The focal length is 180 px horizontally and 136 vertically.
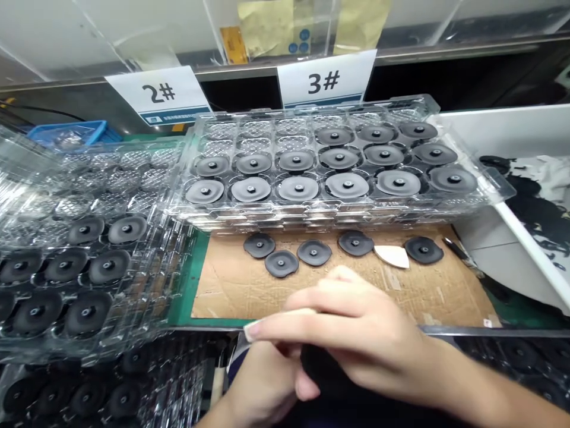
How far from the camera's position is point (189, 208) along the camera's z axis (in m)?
0.315

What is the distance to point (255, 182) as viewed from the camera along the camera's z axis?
298mm

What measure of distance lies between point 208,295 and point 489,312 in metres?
0.472

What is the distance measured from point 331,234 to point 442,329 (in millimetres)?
259

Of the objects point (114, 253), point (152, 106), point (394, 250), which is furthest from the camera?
point (152, 106)

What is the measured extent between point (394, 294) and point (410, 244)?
122 mm

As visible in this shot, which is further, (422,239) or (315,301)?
(422,239)

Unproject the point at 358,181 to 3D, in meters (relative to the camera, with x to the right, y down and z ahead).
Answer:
(0.111, -0.066, 0.284)

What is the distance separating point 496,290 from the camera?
32.2 cm

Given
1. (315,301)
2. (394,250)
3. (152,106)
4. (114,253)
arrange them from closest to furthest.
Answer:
(315,301) < (114,253) < (394,250) < (152,106)

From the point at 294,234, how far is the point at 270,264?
0.093 metres

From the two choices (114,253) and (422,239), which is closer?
(114,253)

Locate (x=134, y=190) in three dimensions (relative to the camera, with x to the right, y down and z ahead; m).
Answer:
(-0.297, -0.061, 0.350)

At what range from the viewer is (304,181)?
29.2 cm

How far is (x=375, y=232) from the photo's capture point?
0.390 meters

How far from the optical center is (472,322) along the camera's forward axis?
1.006 feet

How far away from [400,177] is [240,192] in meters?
0.245

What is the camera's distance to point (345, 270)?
0.161 m

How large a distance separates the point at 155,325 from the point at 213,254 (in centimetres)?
16.3

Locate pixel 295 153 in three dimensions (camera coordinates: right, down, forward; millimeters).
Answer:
(19, -141, 325)

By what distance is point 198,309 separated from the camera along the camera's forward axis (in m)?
0.322

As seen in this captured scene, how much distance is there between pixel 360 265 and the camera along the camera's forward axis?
354 mm
